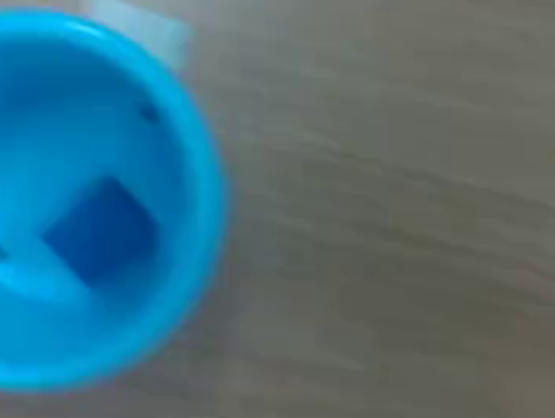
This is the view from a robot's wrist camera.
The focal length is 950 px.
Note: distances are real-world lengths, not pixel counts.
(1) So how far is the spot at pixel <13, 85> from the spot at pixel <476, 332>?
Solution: 173 millimetres
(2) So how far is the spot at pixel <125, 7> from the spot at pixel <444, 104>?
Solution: 109 millimetres
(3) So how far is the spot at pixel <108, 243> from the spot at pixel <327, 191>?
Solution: 75 millimetres
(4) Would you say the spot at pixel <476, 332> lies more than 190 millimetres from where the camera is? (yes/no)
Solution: yes
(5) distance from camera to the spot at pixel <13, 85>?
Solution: 297 millimetres
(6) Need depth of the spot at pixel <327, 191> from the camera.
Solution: 320 millimetres
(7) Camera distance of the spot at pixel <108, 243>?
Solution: 312 millimetres
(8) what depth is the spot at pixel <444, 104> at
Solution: 317 millimetres
